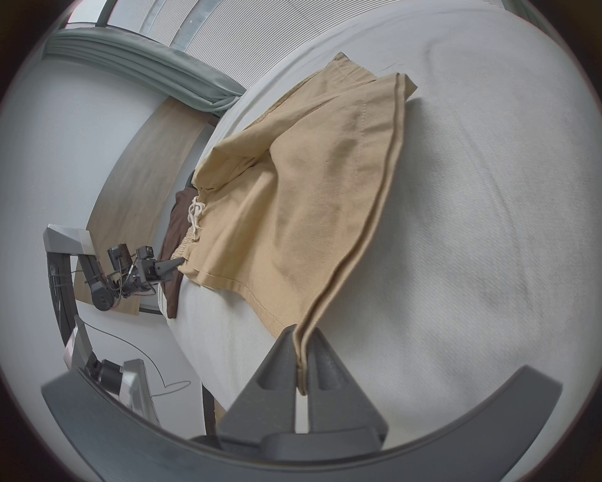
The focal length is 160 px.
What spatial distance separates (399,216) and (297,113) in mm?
128

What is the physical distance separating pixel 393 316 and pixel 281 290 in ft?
0.283

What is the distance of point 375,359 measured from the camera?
78mm

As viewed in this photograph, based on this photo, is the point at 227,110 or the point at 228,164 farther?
the point at 227,110

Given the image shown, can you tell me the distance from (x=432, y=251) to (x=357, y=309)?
5.7cm

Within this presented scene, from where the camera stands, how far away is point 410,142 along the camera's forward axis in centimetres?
9.7

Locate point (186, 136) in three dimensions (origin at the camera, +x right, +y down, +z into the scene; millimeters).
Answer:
(-794, -731, 861)

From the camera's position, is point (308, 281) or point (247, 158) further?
point (247, 158)

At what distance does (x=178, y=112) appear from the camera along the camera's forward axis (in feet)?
2.629

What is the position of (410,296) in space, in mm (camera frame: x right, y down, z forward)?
(62, 31, 78)

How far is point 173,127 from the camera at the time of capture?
790mm

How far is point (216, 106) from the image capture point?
0.891 m

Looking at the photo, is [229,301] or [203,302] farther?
[203,302]

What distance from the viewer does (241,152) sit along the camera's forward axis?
0.189m

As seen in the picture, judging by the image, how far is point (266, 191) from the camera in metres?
0.173

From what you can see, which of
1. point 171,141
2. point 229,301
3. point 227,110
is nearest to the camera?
point 229,301

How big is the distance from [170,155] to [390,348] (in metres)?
1.287

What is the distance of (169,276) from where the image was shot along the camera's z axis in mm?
313

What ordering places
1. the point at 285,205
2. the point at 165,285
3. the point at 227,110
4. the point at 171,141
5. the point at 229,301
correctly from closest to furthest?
the point at 285,205 → the point at 229,301 → the point at 165,285 → the point at 171,141 → the point at 227,110

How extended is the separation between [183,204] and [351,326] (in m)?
0.592

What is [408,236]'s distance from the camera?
8.7cm

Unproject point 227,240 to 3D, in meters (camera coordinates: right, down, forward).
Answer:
(-0.084, -0.001, 0.179)
